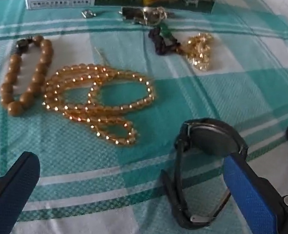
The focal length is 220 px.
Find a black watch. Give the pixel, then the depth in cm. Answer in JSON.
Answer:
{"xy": [204, 162], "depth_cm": 16.4}

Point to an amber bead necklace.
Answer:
(97, 98)

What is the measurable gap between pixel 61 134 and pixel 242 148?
124mm

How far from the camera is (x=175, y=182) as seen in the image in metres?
0.134

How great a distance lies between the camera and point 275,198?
0.072m

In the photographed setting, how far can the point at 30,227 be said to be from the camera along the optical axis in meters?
0.107

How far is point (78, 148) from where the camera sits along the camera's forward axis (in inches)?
5.71

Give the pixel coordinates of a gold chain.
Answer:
(200, 50)

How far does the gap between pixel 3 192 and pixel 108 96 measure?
11.9cm

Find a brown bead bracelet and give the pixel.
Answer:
(28, 75)

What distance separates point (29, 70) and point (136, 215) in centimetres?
14.6

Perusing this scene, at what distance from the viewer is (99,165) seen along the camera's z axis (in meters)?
0.143

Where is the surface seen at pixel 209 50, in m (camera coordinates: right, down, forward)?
(0.077, -0.076, 0.239)

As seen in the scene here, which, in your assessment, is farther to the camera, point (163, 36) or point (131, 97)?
point (163, 36)

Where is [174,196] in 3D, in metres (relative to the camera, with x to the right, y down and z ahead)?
(0.019, 0.049, 0.130)

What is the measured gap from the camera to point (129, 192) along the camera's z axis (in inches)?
5.41

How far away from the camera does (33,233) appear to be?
10.6 cm

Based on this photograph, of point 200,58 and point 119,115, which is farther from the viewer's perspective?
point 200,58

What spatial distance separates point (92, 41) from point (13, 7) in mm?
125

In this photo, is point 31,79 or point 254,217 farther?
point 31,79

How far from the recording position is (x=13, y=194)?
76 millimetres
